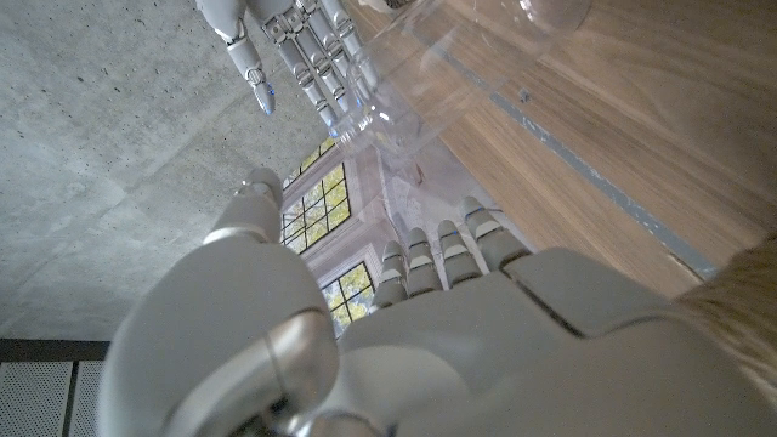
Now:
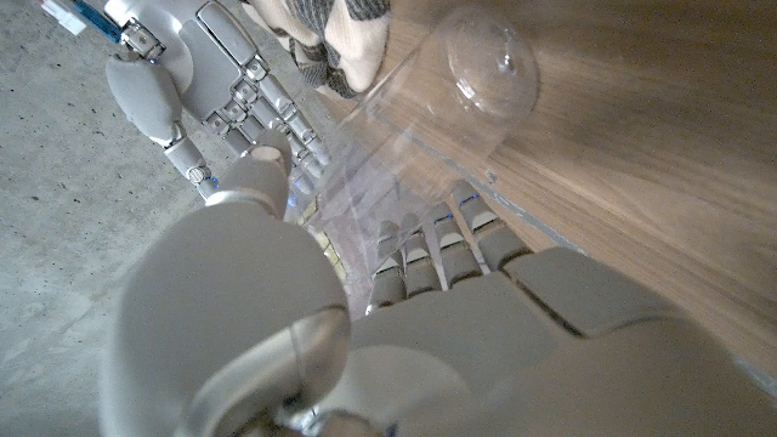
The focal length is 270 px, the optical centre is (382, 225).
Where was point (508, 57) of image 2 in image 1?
out of view
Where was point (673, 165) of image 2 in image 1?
[696, 50]
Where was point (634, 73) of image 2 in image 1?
out of view
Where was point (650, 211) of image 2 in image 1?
[665, 109]
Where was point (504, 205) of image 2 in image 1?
[530, 131]
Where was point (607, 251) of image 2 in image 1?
[618, 167]
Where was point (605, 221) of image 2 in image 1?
[623, 130]
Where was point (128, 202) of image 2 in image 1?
[163, 100]
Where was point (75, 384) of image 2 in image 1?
[109, 266]
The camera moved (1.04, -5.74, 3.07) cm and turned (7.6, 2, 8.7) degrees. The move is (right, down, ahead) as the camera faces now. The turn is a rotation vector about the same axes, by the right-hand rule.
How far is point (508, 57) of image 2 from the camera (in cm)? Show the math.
Match in image 1: out of view, so can't triangulate
Depth by eye ≈ 12.9 cm
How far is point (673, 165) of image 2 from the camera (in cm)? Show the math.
Match in image 1: (696, 50)
Lens distortion: small, but non-square pixels can throw off triangulation
Depth by eye ≈ 11.5 cm
